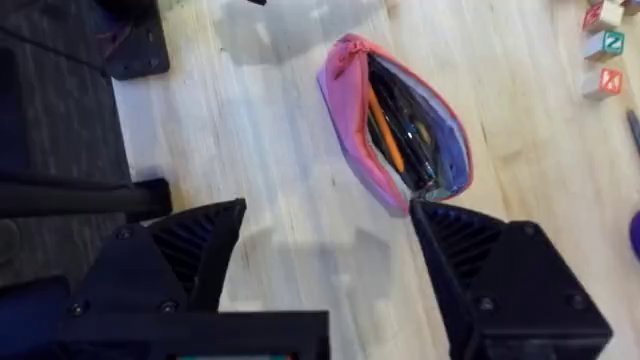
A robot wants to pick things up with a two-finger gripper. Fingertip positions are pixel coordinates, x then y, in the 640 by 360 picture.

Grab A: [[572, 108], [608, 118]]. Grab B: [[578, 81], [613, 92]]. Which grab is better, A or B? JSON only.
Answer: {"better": "B", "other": "misses"}

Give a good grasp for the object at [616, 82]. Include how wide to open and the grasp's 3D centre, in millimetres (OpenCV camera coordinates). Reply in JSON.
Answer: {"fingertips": [[574, 77], [616, 97]], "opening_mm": 66, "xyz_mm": [371, -120, 499]}

